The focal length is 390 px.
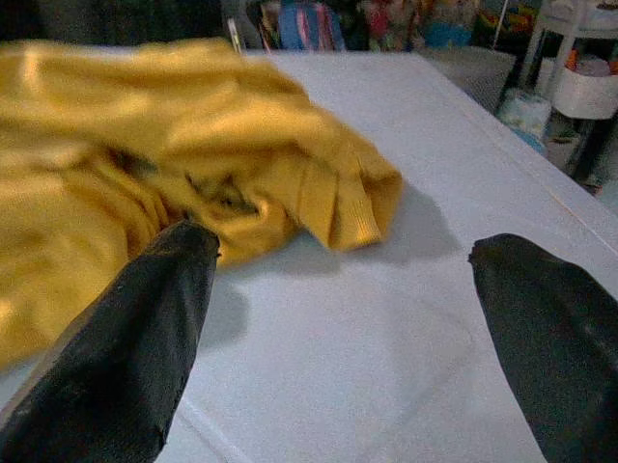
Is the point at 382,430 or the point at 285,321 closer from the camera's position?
the point at 382,430

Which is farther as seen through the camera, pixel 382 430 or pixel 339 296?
pixel 339 296

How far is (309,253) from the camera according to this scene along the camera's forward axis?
224mm

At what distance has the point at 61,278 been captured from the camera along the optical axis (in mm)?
154

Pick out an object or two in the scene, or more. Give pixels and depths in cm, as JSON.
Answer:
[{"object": "garment", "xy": [146, 164], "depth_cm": 19.4}]

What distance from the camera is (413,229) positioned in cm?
24.8

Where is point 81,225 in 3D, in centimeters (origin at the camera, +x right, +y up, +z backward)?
(-9.0, 0.1, -15.4)

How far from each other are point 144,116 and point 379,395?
0.163 m

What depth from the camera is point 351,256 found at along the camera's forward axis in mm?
224

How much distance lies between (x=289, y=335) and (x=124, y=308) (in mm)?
122

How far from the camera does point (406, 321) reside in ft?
0.607

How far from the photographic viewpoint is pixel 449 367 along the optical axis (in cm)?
16.5

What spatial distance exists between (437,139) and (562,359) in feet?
1.105

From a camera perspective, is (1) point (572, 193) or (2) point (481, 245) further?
(1) point (572, 193)

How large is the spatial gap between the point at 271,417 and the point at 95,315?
10.4cm

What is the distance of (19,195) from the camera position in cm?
14.8

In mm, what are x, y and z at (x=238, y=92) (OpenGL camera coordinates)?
(-37, 72, -208)

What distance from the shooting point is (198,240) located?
0.088 metres
